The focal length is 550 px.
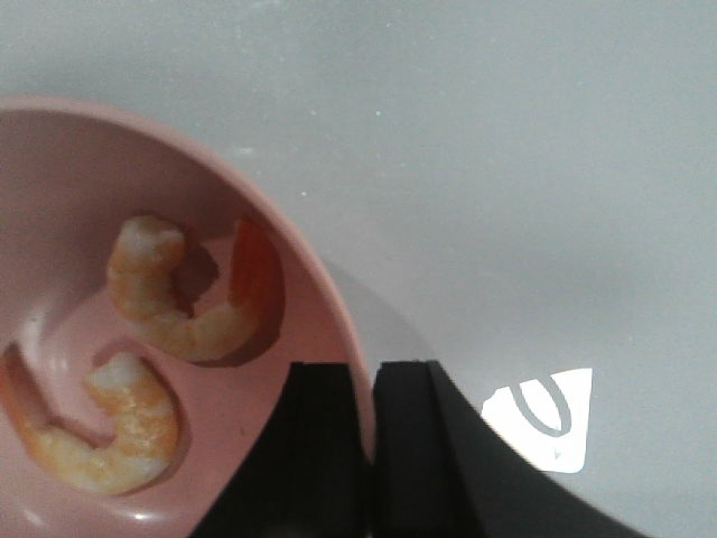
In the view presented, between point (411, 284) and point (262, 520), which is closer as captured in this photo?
point (262, 520)

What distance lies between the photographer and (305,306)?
153 millimetres

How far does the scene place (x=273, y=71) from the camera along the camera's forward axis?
160 millimetres

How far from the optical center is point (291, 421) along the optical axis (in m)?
0.089

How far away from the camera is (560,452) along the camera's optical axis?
0.159m

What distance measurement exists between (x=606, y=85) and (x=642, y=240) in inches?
1.69

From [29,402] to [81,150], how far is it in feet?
0.269

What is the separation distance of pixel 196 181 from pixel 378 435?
0.272ft

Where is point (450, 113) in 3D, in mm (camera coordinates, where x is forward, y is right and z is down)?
(155, 27, -40)

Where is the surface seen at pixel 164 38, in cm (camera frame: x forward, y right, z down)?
(16.3, -5.6, -6.4)

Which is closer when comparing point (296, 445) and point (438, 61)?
point (296, 445)

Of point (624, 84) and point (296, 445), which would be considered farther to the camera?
point (624, 84)

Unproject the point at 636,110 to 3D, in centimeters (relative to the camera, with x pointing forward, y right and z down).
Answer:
(14.9, 7.5, -3.9)

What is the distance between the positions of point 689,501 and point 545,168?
102 mm

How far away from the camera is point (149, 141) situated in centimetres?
12.6

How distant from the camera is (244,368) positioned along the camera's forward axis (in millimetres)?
160

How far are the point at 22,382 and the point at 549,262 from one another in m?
0.155

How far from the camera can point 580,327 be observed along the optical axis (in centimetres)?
15.6

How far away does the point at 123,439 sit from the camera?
0.524ft

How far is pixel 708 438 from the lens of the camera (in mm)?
154

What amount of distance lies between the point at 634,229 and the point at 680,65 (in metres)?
0.044
